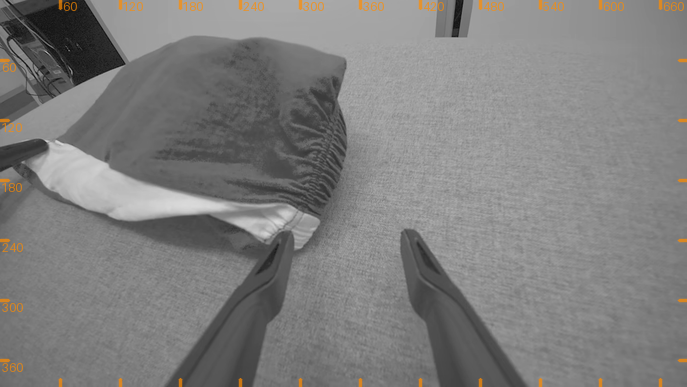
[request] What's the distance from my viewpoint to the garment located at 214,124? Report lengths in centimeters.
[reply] 11.5
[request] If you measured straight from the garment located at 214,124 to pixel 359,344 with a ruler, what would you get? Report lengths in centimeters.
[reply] 10.7
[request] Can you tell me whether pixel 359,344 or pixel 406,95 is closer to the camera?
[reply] pixel 359,344
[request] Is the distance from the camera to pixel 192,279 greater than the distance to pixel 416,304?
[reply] yes
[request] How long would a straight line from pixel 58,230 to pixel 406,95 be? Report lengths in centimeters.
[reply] 25.5
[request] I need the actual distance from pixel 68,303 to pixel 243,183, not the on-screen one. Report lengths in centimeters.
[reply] 12.2
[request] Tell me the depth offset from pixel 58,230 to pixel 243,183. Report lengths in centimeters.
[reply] -5.9
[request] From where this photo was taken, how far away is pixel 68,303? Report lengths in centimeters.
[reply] 13.0
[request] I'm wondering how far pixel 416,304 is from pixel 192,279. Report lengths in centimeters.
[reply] 10.3
